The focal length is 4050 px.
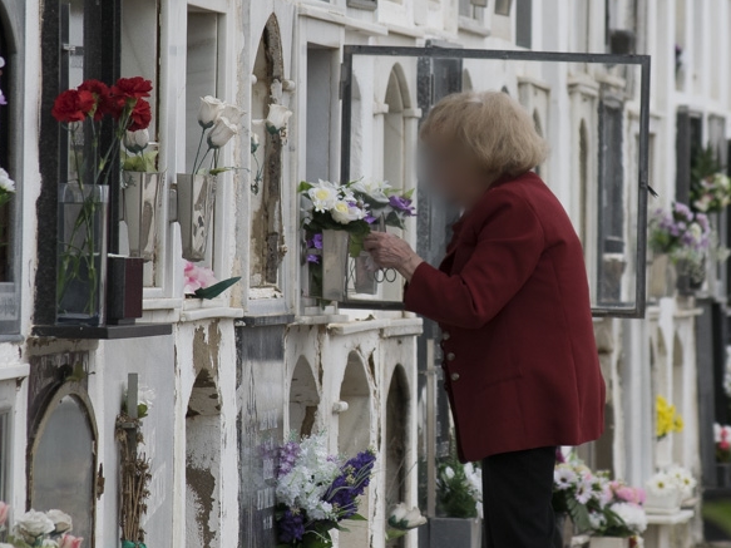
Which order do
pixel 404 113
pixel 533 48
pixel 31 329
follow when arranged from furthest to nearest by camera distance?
pixel 533 48 → pixel 404 113 → pixel 31 329

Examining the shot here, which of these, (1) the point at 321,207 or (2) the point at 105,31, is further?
(1) the point at 321,207

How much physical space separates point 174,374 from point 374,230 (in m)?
1.72

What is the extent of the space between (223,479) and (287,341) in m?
1.59

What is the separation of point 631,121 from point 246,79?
570cm

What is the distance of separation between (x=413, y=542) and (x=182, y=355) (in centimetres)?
513

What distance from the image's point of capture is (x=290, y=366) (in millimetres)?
15706

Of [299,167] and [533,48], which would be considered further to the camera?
[533,48]

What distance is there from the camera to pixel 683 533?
28270mm

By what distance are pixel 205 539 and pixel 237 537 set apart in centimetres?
33

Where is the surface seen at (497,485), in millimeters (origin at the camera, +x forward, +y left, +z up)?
(12225, -397, -640)

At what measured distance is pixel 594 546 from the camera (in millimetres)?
24187

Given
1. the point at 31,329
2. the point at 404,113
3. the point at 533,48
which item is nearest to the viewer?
the point at 31,329

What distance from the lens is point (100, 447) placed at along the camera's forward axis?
485 inches

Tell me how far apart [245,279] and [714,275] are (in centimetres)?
1773

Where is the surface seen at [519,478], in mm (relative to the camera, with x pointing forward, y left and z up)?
(12193, -464, -616)

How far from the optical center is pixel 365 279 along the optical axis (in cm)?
1517

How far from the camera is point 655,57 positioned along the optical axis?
2921cm

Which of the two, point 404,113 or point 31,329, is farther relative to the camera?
point 404,113

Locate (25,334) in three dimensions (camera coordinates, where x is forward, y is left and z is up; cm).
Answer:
(1097, 92, -16)

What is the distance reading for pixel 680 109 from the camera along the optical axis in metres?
29.9

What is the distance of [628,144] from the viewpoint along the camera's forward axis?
66.7 ft

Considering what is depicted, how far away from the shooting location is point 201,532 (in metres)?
14.1
